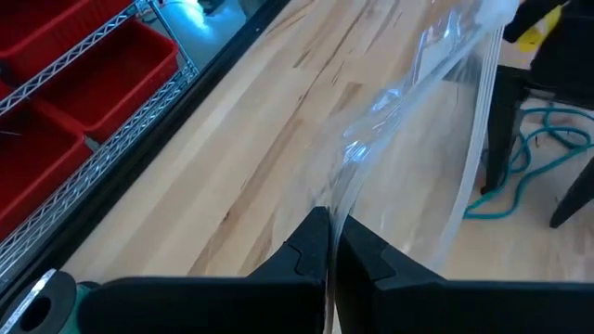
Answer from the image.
the spot at pixel (121, 264) depth from viewpoint - 29 cm
farther object (the spot at pixel (179, 273) | the spot at pixel (561, 25)) - the spot at pixel (179, 273)
the spot at pixel (349, 43) camera depth - 41 cm
